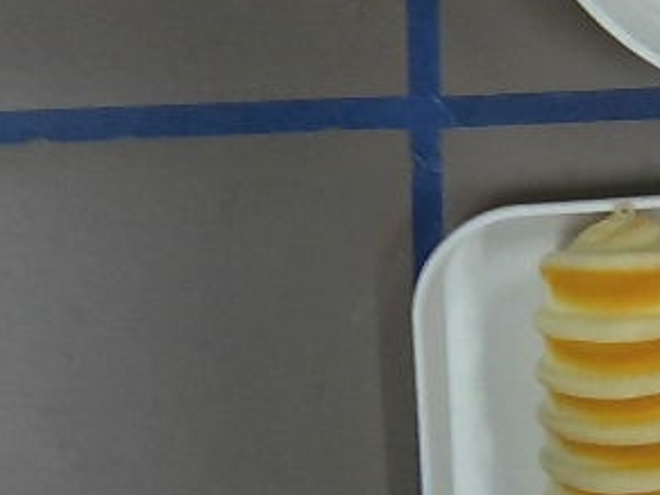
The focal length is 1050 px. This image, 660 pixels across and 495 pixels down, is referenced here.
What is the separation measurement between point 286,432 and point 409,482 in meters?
0.045

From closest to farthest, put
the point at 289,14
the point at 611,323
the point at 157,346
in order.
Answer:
1. the point at 611,323
2. the point at 289,14
3. the point at 157,346

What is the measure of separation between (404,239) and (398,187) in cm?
1.7

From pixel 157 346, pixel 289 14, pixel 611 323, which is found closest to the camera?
pixel 611 323

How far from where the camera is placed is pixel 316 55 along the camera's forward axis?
0.320 metres

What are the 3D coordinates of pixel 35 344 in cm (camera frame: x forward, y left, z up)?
(34.6, 9.2, -3.1)

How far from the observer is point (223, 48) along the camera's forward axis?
321mm

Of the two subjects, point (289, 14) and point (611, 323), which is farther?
point (289, 14)

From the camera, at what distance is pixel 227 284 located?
0.339 m

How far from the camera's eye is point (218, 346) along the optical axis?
0.345m

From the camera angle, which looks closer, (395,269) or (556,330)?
(556,330)

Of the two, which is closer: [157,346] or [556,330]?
[556,330]

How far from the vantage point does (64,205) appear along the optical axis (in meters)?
0.334

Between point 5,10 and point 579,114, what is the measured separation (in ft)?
0.568

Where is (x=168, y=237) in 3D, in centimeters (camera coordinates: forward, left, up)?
(33.6, 5.0, 0.3)

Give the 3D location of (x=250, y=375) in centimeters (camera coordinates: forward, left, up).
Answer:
(34.8, 2.6, -4.2)

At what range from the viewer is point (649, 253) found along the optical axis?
29.8cm

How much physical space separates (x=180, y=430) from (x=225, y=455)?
0.056 feet

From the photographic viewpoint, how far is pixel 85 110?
1.069ft

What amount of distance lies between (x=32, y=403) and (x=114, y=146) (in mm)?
89

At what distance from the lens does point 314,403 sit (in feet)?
1.148

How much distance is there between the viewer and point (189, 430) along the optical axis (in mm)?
353

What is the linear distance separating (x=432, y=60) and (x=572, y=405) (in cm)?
11.4
